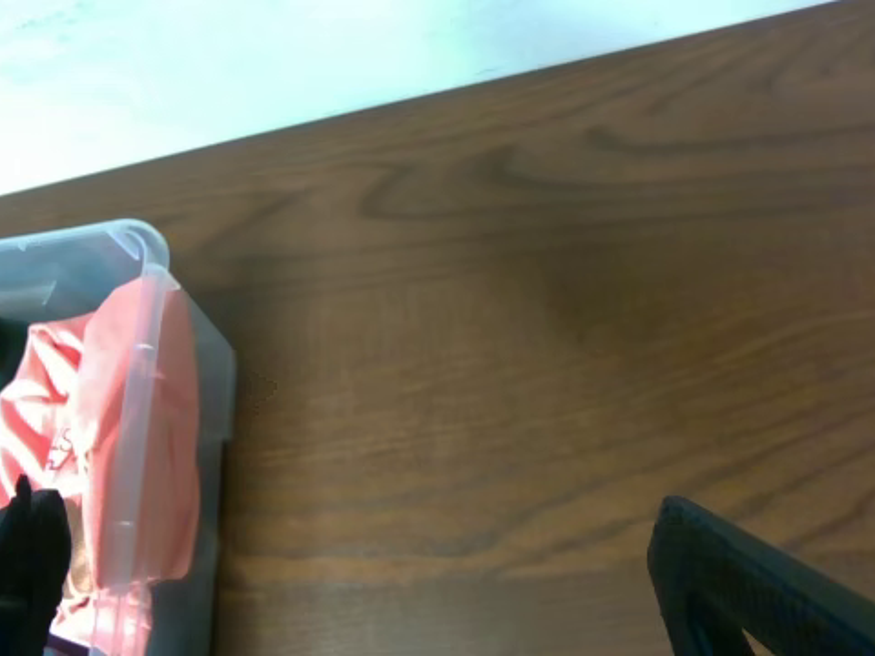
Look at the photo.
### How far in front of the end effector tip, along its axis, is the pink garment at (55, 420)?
19 centimetres.

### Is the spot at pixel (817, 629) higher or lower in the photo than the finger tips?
The spot at pixel (817, 629) is lower in the photo.

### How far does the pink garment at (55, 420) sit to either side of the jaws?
Roughly 16 centimetres to the left.

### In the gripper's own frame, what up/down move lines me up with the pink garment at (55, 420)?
It's 10 centimetres down.

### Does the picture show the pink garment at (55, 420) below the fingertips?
No.

